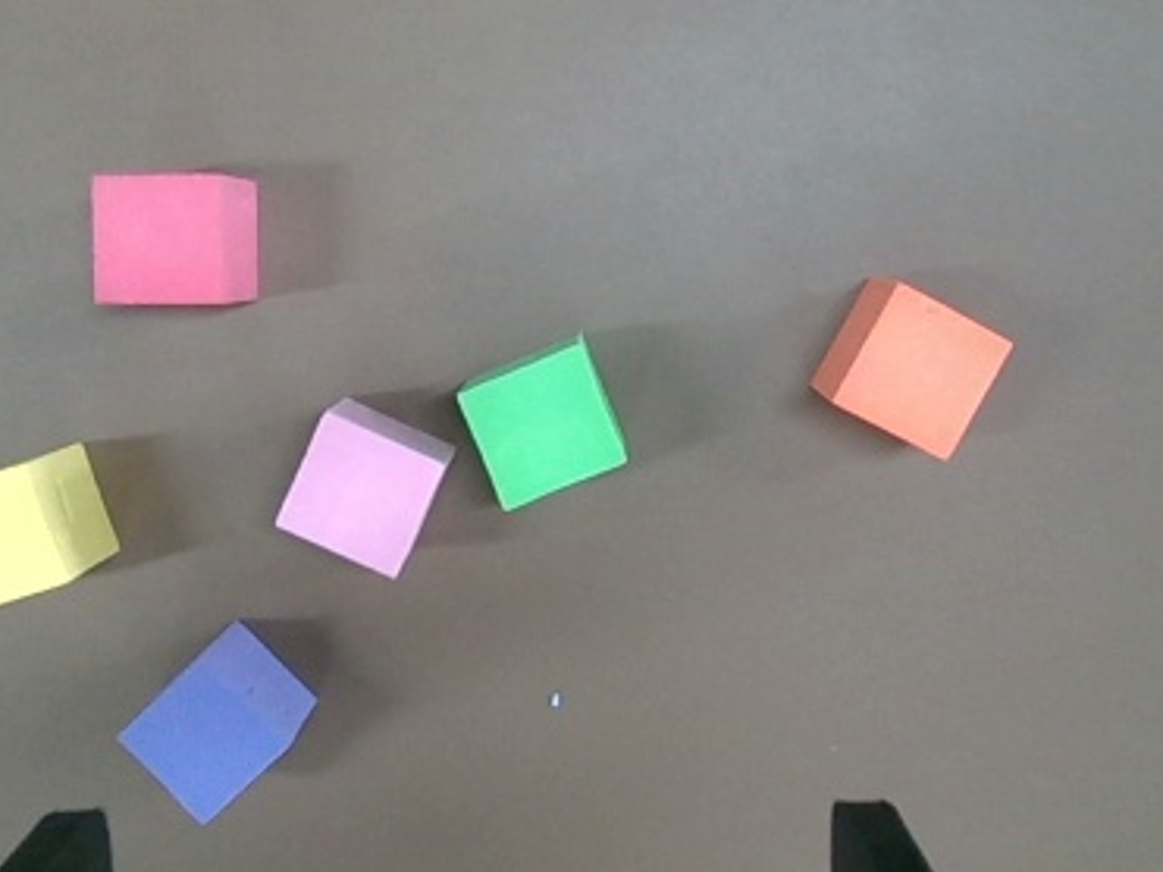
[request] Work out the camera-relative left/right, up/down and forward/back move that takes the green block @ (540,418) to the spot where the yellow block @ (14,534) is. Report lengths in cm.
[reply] 25 cm to the left; 5 cm down; 1 cm forward
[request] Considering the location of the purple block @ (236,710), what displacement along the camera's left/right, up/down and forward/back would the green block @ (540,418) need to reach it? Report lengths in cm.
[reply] 15 cm to the left; 14 cm down; 2 cm forward
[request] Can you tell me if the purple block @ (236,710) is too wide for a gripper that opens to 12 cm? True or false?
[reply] false
